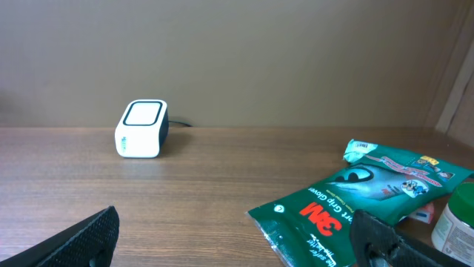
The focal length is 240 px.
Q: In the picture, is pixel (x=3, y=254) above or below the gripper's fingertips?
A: below
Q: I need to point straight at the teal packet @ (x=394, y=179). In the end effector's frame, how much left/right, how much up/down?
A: right 23.4 cm / down 13.6 cm
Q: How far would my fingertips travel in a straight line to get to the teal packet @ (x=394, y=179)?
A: around 34.9 cm
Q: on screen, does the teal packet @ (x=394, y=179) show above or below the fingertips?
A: above
